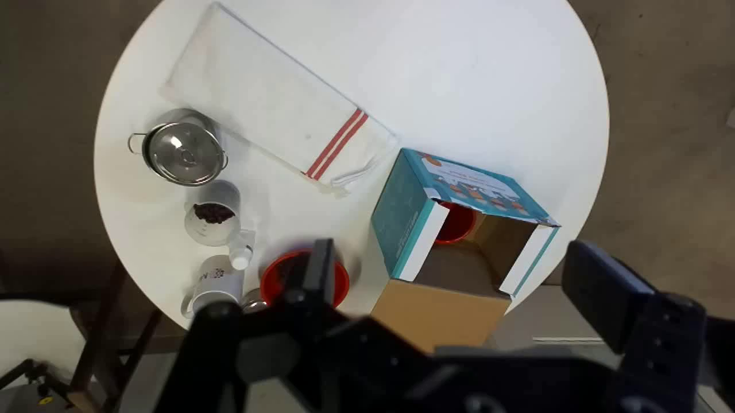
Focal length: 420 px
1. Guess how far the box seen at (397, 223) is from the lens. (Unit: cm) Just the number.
68.3
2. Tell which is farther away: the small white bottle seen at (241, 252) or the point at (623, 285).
small white bottle seen at (241, 252)
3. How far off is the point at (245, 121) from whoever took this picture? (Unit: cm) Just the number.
65.9
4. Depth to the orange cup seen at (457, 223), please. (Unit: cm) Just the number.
78.1
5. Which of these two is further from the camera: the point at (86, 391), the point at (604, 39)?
point at (604, 39)
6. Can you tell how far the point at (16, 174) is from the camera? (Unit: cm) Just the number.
141.6
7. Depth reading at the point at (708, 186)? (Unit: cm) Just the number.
199.0
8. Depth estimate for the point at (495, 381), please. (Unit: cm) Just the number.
8.6
